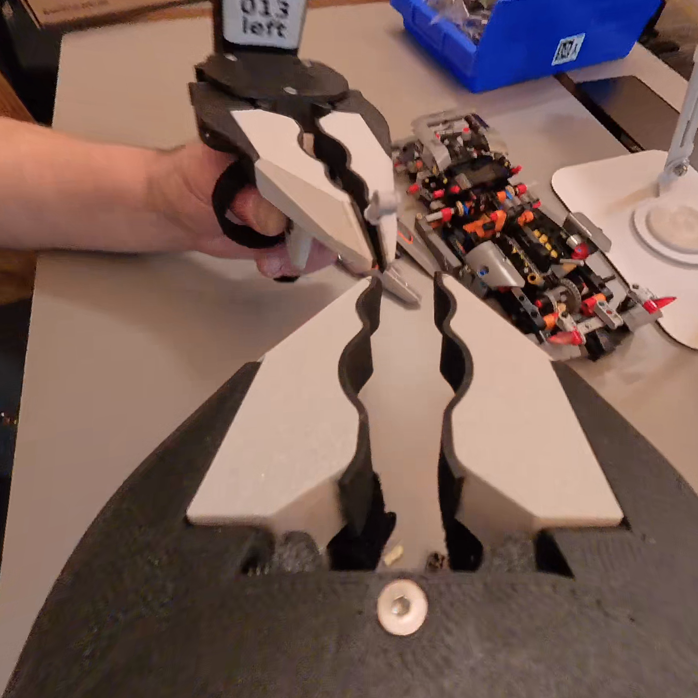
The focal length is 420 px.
From the lens, pixel (43, 13) is about 528 millimetres away.
Ranking pixel (140, 269) and pixel (410, 384) by depth, the farther comes out as pixel (140, 269).
The distance of pixel (445, 160) from pixel (424, 148) is about 25 millimetres.
Pixel (424, 148) lies at roughly 349 millimetres from the camera.
Pixel (445, 160) appears at a camera distance of 339 millimetres.
